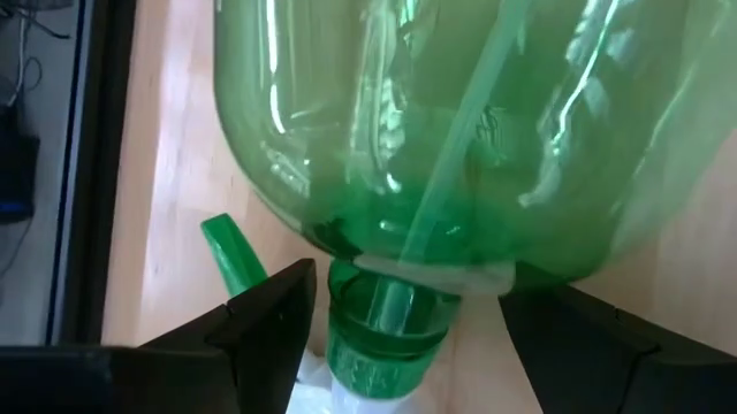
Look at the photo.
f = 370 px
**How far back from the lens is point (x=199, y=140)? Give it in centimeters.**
About 17.6 centimeters.

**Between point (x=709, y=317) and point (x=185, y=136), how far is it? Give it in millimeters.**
About 205 millimeters.

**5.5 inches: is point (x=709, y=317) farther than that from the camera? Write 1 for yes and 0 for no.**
0

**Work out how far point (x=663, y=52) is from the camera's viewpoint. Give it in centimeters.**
About 9.6 centimeters.

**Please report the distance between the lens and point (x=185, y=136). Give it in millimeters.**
About 181 millimeters.

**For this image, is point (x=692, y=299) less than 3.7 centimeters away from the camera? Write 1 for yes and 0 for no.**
0

